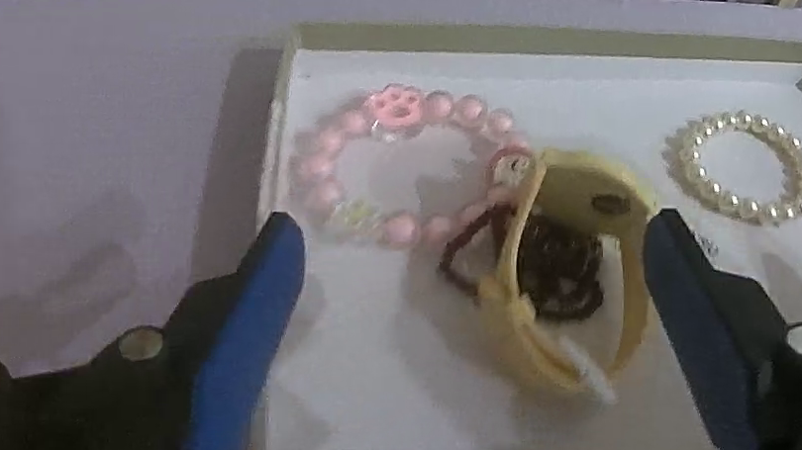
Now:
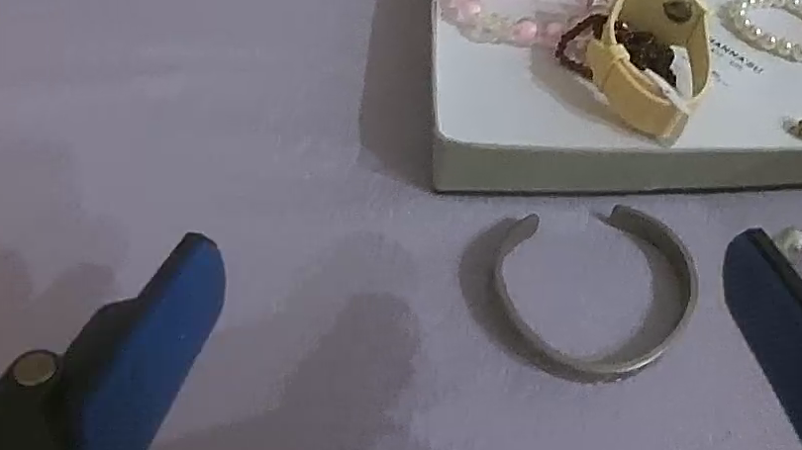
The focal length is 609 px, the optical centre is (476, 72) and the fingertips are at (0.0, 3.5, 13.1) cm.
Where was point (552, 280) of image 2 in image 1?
out of view
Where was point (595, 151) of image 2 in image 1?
out of view
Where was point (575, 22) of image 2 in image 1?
[468, 218]
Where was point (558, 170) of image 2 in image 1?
out of view
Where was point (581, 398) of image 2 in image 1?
out of view
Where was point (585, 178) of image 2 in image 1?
out of view
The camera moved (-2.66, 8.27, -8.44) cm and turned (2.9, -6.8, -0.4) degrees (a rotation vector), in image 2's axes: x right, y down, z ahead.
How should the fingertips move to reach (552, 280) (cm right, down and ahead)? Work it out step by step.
In image 1: out of view, so can't triangulate
Depth by eye ≈ 18.6 cm
Right of the camera ≈ 2.4 cm
Down from the camera ≈ 6.7 cm
From the fingertips = (right, down, depth) − fingertips = (2.4, 6.7, 18.6) − (0.0, 3.5, 13.1) = (2.4, 3.2, 5.5) cm
Is that point where the fingertips would close? no
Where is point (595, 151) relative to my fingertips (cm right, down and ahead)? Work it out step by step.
In image 1: out of view, so can't triangulate
Depth by eye ≈ 19.8 cm
Right of the camera = (x − centre x) × depth / focal length = (595 − 476) × 19.8 / 609 = 3.9 cm
Down from the camera = (y − centre y) × depth / focal length = (151 − 72) × 19.8 / 609 = 2.6 cm
From the fingertips = (right, down, depth) − fingertips = (3.9, 2.6, 19.8) − (0.0, 3.5, 13.1) = (3.9, -0.9, 6.7) cm
Is that point where the fingertips would close? no
